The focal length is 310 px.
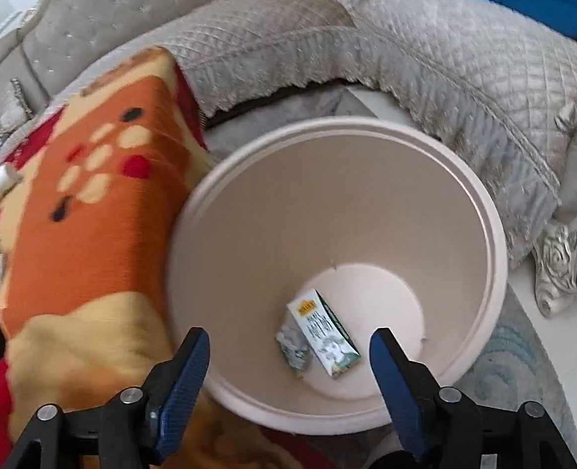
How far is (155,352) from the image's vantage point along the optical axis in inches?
5.65

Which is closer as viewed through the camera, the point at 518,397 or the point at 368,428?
the point at 368,428

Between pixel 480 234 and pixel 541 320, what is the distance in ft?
1.624

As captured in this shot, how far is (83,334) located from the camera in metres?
0.133

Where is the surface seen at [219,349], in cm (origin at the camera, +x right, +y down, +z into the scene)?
(-5.6, 9.2, 23.1)

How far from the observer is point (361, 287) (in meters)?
0.429

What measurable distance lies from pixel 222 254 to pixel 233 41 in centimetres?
85.7

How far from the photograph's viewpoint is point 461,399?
0.067 m

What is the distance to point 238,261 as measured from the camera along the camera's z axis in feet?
1.067

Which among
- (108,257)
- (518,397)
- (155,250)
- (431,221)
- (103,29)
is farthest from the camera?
(103,29)

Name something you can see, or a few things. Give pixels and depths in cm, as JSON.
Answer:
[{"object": "round beige bin", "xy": [489, 222], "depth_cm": 18.4}, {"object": "crumpled wrapper", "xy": [293, 346], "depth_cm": 39.1}, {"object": "milk carton", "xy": [325, 340], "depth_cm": 38.2}]

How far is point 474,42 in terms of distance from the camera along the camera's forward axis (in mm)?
430

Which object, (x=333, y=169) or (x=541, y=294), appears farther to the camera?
(x=541, y=294)

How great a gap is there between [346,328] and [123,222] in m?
0.328

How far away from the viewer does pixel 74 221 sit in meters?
0.194

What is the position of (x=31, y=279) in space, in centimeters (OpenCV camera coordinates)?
(-20.0, 3.1, 17.6)

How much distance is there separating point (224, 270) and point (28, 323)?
0.638 ft

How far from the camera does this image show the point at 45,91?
1.196 metres
